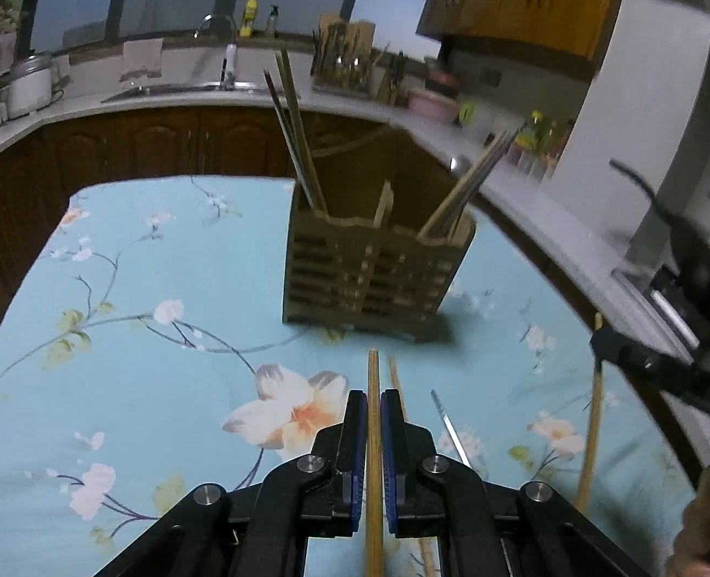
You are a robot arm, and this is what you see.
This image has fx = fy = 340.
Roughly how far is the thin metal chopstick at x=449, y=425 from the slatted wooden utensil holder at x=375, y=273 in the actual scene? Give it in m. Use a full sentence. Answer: The 3D distance between the thin metal chopstick at x=449, y=425 and the slatted wooden utensil holder at x=375, y=273 comes to 0.144 meters.
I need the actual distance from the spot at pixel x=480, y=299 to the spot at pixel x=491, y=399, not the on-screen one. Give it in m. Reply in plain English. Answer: Straight-line distance, the spot at pixel x=480, y=299 to the spot at pixel x=491, y=399: 0.162 meters.
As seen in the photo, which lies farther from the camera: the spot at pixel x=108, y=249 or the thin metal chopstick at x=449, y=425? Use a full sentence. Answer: Between the spot at pixel x=108, y=249 and the thin metal chopstick at x=449, y=425, the object deeper in the scene is the spot at pixel x=108, y=249.
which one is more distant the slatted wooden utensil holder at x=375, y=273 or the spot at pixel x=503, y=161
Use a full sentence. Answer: Of the slatted wooden utensil holder at x=375, y=273 and the spot at pixel x=503, y=161, the one farther from the camera is the spot at pixel x=503, y=161.
